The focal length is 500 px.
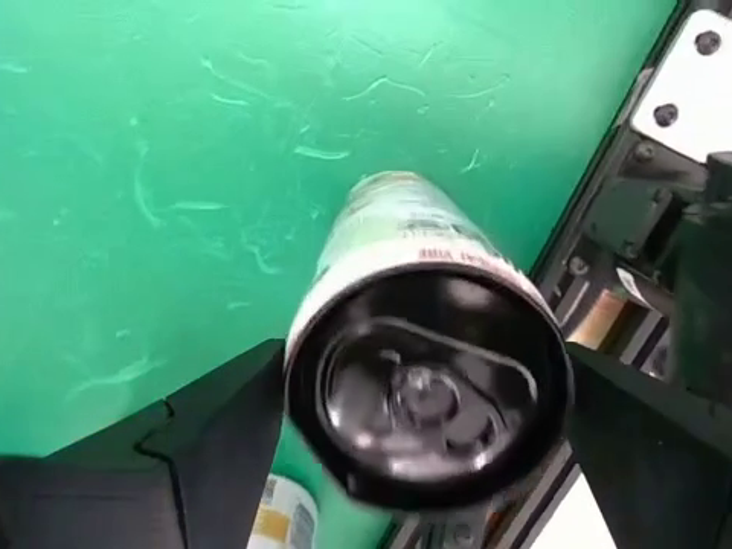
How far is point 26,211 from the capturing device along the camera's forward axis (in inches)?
9.21

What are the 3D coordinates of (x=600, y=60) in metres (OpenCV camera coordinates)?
(0.098, -0.090, 0.204)

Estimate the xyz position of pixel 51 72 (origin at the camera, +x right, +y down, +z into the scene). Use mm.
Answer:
(-137, -88, 216)

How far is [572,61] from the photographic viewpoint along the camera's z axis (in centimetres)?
20.4

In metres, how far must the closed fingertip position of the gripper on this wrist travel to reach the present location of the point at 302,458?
0.188

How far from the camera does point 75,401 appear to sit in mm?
264

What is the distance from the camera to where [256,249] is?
0.235m

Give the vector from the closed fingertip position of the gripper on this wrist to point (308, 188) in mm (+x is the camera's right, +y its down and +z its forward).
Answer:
(-39, -59, 117)

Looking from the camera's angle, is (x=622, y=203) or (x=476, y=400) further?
(x=622, y=203)

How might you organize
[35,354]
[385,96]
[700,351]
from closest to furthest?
[700,351]
[385,96]
[35,354]

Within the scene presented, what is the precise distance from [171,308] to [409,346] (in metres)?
0.191

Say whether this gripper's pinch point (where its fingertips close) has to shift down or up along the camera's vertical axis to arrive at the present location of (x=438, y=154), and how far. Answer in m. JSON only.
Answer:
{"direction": "up", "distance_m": 0.072}

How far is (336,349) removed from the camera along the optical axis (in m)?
0.087

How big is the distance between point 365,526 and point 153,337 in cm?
16.0

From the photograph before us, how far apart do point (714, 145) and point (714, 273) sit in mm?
111

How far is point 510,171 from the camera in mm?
220

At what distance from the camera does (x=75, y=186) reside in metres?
0.230

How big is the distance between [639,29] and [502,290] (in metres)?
0.179

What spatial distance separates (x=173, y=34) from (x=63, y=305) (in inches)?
5.59

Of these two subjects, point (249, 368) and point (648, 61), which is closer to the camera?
point (249, 368)

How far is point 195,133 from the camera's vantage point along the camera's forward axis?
22.1 centimetres

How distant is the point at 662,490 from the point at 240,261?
0.656 ft

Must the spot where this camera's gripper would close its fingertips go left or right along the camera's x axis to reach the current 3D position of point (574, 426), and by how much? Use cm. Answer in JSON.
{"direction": "right", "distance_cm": 2.8}

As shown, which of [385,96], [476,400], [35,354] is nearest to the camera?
[476,400]

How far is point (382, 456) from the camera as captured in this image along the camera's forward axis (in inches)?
3.54

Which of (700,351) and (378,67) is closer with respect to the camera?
(700,351)

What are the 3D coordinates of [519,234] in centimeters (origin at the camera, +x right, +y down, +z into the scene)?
(7.1, -1.9, 22.8)
